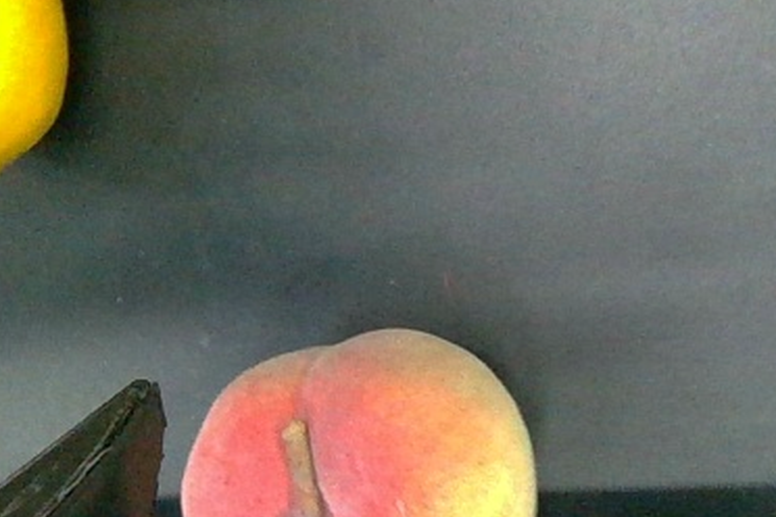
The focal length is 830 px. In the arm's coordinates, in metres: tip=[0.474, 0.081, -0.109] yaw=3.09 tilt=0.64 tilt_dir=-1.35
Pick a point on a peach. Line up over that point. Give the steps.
Peach: pixel (357, 495)
Going straight down, the gripper lands at: (545, 351)
Gap right in the image ≈ -0.036 m
Gap up in the image ≈ -0.027 m
Image right, in the arm's axes = (cos(yaw), sin(yaw)) = (cos(3.09), sin(3.09)) = (-0.999, 0.052)
Image up, in the arm's axes = (-sin(yaw), cos(yaw)) = (-0.052, -0.999)
Move = gap right · image right + gap up · image up = -0.036 · (-0.999, 0.052) + (-0.027) · (-0.052, -0.999) = (0.037, 0.025) m
New position = tip + move = (0.474, 0.081) + (0.037, 0.025) = (0.511, 0.106) m
Distance to move = √(0.037² + 0.025²) = 0.045 m
Lined up before the move (within 0.02 m)? 0.045 ≥ 0.02, so no
